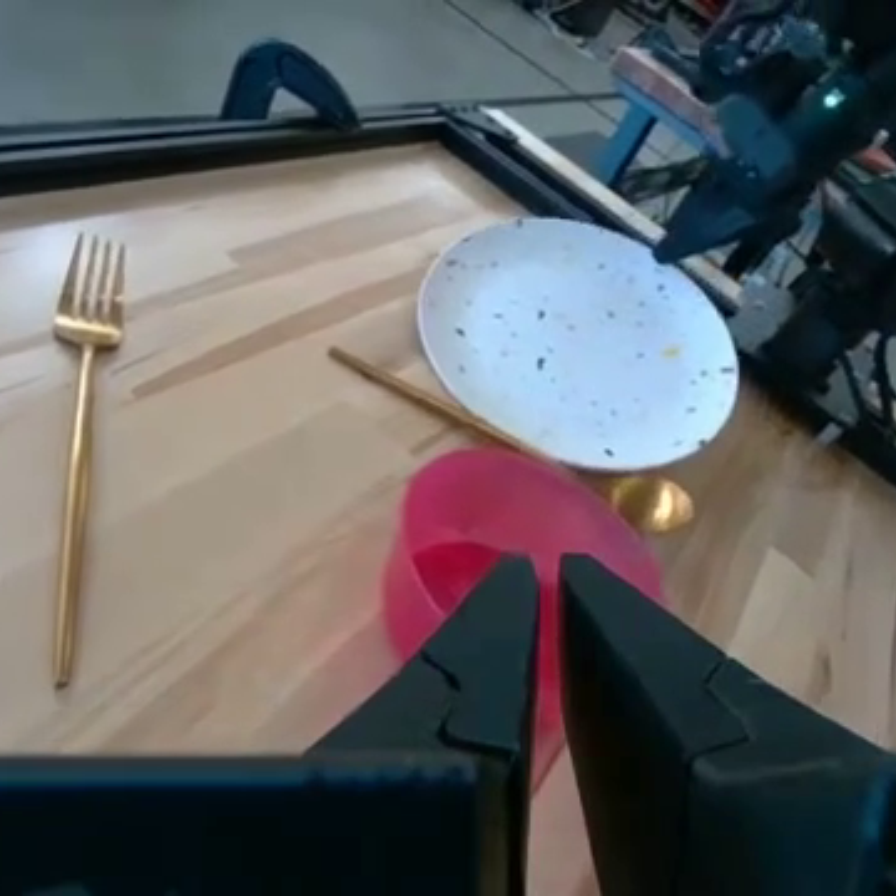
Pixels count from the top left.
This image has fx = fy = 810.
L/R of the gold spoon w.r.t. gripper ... right
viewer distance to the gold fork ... 35.4 cm
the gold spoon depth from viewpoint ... 43.0 cm
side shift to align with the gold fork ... 18.6 cm to the left
